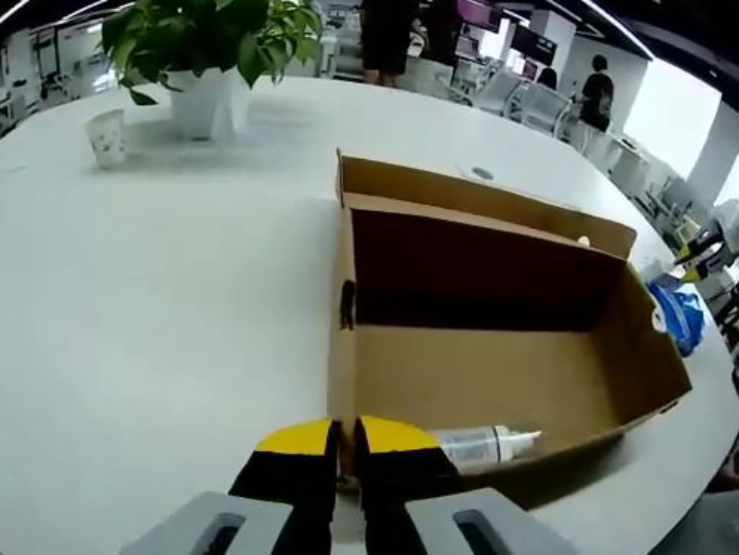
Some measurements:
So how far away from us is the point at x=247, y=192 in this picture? The depth of the point at x=247, y=192 is 13.6 in.
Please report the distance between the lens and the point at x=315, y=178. The camera sees the point at x=315, y=178 at a depth of 15.3 in.
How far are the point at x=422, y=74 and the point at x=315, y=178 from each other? The straight-line distance between the point at x=422, y=74 and the point at x=315, y=178 is 102.9 in.
